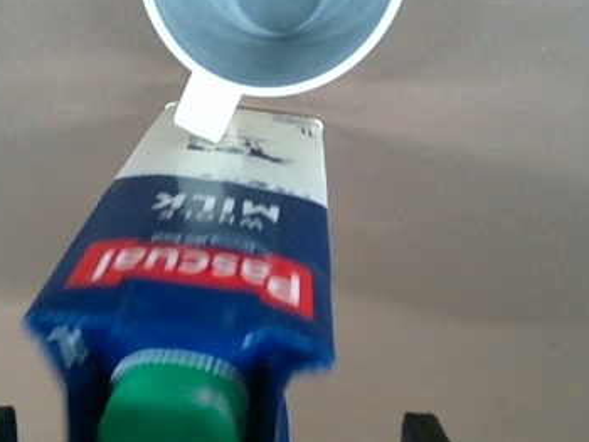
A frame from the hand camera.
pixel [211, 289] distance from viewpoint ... 147 mm.
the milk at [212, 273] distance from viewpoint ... 152 mm.
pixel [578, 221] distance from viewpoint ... 323 mm.
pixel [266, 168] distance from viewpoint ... 210 mm.
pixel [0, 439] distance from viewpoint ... 140 mm.
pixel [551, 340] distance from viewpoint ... 352 mm.
